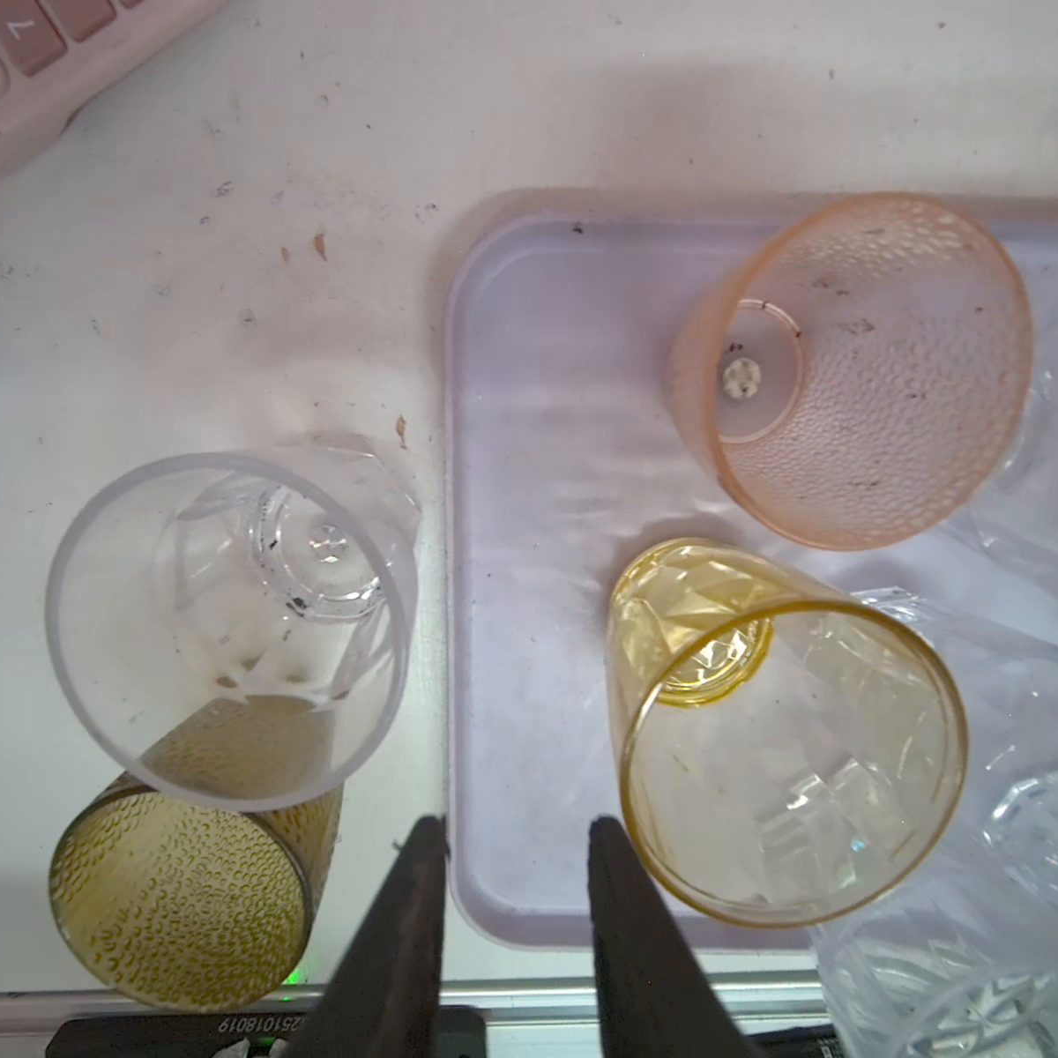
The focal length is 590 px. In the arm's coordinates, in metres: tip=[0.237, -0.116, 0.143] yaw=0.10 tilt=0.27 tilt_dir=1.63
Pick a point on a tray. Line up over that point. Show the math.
Tray: at (545, 477)
Where the gripper would land: (505, 590)
Offset right in the picture ≈ 0.015 m
Offset up in the picture ≈ 0.041 m
Picture right, in the arm's axes = (cos(yaw), sin(yaw)) = (cos(0.10), sin(0.10)) = (0.995, 0.100)
Picture up, in the arm's axes = (-sin(yaw), cos(yaw)) = (-0.100, 0.995)
Move = offset right × picture right + offset up × picture up = 0.015 × (0.995, 0.100) + 0.041 × (-0.100, 0.995) = (0.011, 0.042) m
New position = tip + move = (0.237, -0.116) + (0.011, 0.042) = (0.248, -0.074) m
Distance to move = √(0.011² + 0.042²) = 0.043 m
Lined up before moving (within 0.02 m)? 0.043 ≥ 0.02, so no
